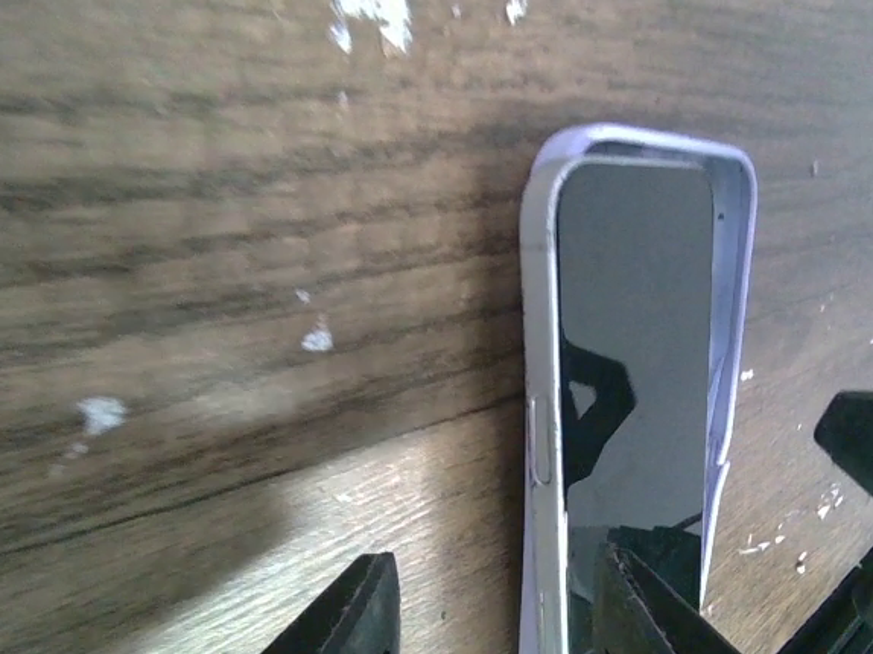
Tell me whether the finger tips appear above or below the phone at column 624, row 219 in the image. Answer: below
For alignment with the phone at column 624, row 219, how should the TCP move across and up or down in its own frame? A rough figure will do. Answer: right by 3 centimetres / up by 5 centimetres
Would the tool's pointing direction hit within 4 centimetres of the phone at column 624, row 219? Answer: no
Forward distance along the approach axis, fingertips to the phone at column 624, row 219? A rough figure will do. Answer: about 5 centimetres
